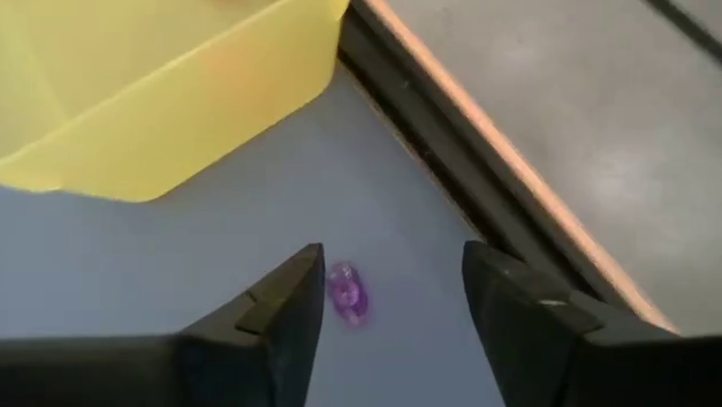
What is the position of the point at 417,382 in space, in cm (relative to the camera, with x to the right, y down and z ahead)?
(2.1, 6.6, 13.8)

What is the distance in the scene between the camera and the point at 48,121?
0.16 m

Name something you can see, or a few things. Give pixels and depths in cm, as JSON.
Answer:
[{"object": "purple trinket", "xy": [346, 292], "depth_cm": 14.6}]

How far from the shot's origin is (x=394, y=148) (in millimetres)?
162

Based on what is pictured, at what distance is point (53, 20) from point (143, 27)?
0.04 meters

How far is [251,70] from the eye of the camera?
11.7 cm

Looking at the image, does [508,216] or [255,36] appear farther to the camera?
[508,216]

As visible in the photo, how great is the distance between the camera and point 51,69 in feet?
0.56

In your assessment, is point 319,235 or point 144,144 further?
point 319,235

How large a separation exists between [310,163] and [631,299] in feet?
0.43

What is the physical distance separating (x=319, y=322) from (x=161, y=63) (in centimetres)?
14.4

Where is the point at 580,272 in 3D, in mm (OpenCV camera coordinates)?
(79, 25, 135)

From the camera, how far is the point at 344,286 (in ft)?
0.48

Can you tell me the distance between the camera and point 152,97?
9.9cm

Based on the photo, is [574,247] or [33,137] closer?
[574,247]

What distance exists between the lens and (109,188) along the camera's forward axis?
0.12 m

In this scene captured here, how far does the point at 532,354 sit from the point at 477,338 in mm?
75

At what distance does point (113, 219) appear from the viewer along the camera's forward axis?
0.15m
